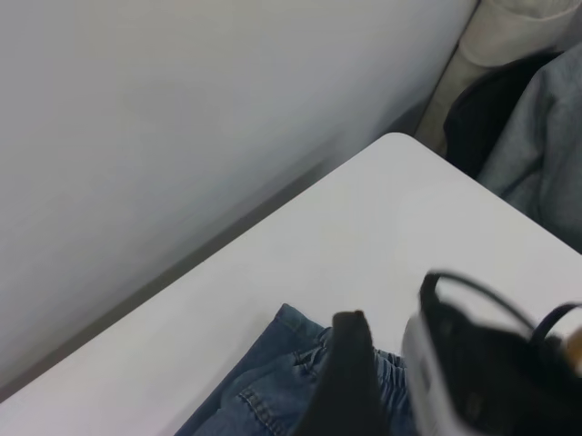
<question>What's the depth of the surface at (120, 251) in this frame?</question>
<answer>Around 58.9 cm.</answer>
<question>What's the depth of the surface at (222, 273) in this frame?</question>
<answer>Around 55.4 cm.</answer>
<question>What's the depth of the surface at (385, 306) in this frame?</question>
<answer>Around 55.7 cm.</answer>
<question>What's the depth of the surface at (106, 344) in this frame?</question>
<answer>Around 48.1 cm.</answer>
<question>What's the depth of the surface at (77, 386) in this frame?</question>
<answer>Around 45.3 cm.</answer>
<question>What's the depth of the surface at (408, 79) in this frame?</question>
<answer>Around 92.9 cm.</answer>
